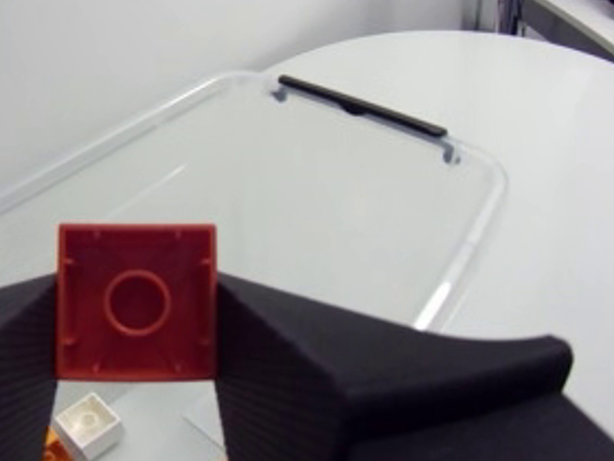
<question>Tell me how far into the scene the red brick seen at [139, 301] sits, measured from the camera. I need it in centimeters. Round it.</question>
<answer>9</answer>
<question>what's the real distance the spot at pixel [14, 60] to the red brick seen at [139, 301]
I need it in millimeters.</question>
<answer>419</answer>
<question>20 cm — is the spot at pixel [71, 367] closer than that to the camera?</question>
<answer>Yes</answer>
